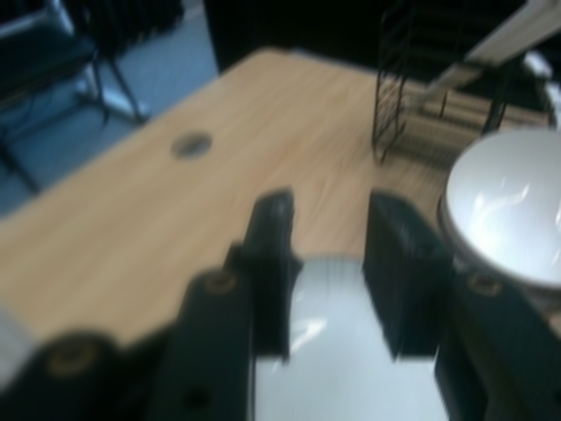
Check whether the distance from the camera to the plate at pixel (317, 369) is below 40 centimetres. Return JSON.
{"result": true}
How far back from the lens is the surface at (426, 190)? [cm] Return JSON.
{"result_cm": 36.7}
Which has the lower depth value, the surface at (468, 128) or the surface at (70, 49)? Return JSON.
{"result": "surface at (468, 128)"}
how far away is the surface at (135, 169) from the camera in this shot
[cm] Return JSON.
{"result_cm": 43.3}
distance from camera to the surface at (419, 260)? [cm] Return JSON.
{"result_cm": 7.3}
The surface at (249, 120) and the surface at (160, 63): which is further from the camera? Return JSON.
{"result": "surface at (160, 63)"}
